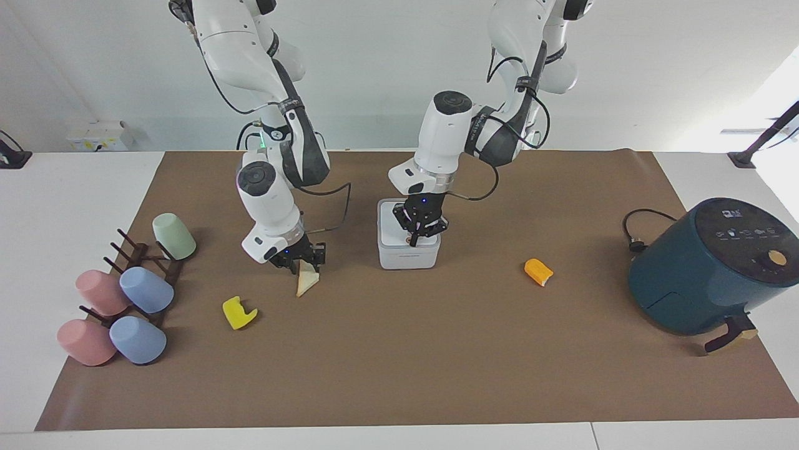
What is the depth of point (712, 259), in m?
0.738
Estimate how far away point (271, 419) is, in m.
0.783
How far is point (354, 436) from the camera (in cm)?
76.9
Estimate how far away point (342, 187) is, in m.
1.159
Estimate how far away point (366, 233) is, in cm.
105.5
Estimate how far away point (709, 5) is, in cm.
153.3
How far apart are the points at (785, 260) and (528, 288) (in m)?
0.477
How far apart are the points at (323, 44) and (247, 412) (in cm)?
139.3
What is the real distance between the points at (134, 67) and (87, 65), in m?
0.188
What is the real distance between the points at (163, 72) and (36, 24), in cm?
43.3
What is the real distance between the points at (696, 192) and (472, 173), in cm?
68.7
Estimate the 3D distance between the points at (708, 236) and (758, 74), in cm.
166.3
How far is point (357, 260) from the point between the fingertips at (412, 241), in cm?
18.3
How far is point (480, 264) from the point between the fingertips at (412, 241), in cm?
21.8
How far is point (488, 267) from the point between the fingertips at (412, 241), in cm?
23.6
